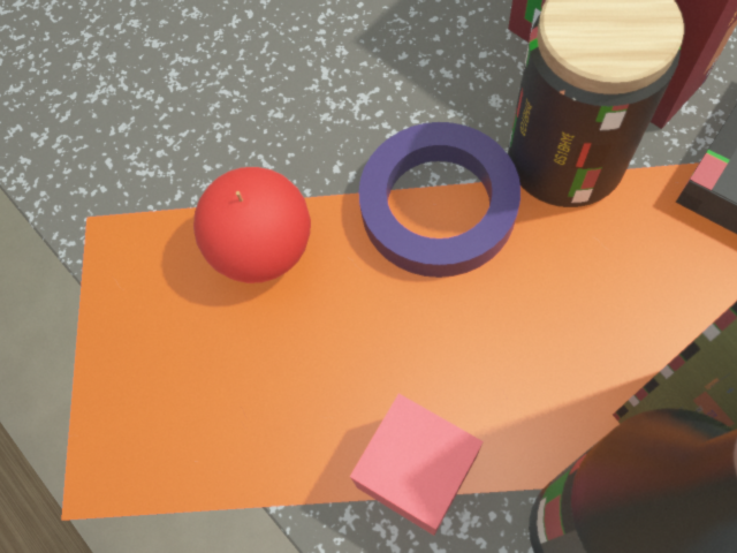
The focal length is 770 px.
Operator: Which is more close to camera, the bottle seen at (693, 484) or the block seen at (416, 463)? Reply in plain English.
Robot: It looks like the bottle is nearer.
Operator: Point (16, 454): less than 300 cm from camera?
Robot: yes
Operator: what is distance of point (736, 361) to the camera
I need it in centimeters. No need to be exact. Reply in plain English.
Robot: Roughly 34 cm.
